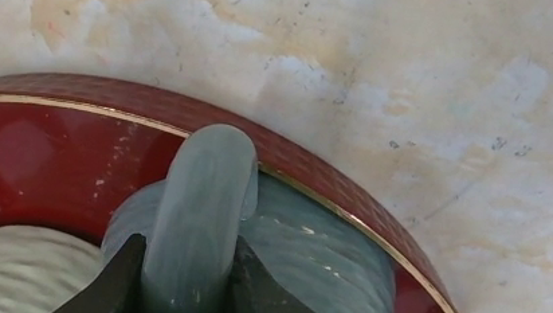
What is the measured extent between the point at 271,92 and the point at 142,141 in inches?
1.89

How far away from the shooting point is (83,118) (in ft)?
0.62

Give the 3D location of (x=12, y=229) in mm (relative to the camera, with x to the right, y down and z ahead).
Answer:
(-112, 31, 231)

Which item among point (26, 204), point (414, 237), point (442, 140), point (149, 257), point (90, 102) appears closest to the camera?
point (149, 257)

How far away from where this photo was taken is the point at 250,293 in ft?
0.34

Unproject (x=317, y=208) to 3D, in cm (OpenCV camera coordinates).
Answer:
(1.1, 1.5, 17.0)

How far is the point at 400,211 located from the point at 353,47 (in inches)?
2.48

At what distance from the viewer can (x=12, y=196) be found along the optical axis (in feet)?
0.74

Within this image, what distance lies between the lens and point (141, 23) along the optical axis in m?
0.17

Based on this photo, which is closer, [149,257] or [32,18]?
[149,257]

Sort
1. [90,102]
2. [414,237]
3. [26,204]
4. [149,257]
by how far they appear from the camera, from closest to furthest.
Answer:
[149,257] < [90,102] < [414,237] < [26,204]

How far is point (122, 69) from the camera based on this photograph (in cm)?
18.1

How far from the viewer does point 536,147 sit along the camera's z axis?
176 millimetres

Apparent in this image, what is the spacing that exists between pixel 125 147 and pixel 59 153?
2.8cm

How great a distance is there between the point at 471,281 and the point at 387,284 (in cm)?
5.0

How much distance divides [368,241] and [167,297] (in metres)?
0.08

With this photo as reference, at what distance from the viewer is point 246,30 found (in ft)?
0.55

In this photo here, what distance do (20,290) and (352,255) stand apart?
0.412ft

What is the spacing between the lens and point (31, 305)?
203 mm

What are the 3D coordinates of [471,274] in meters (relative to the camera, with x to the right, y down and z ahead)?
(0.067, 0.041, 0.213)

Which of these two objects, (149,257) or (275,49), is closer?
(149,257)

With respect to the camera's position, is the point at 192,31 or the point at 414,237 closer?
the point at 192,31

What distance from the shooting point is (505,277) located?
0.21 metres
